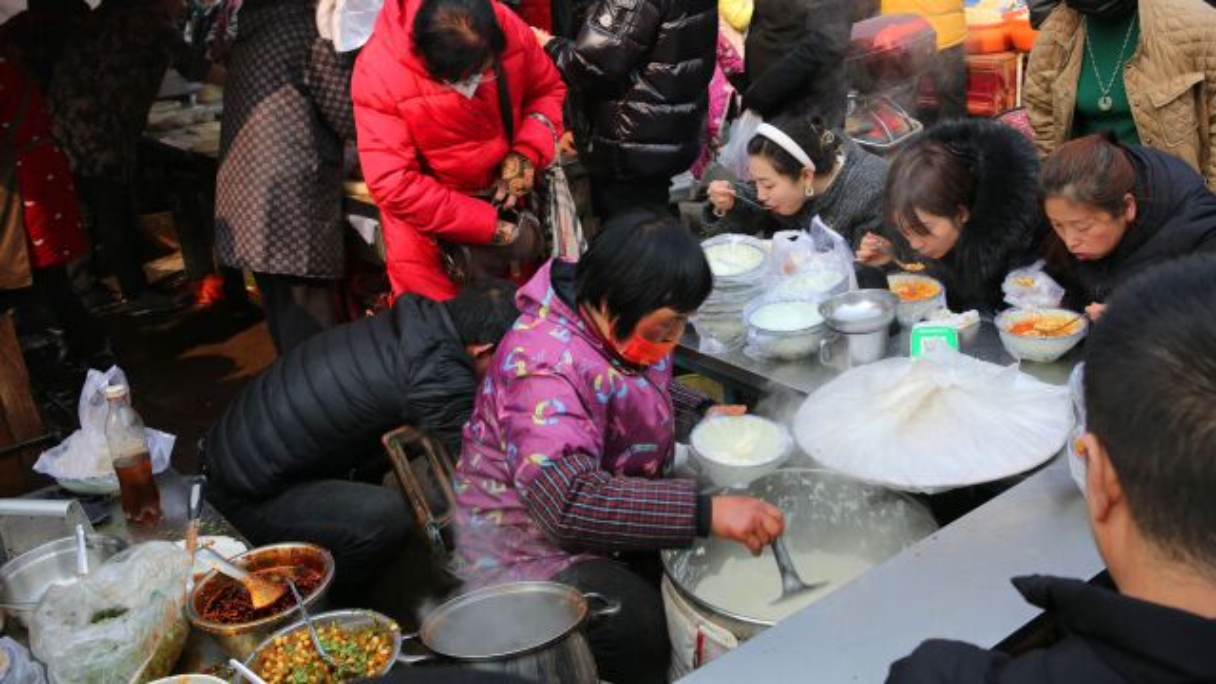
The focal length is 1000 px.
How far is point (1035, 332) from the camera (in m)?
2.98
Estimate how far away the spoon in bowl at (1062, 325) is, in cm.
306.4
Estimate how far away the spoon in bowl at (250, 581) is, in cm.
247.7
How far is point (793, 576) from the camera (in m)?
2.27
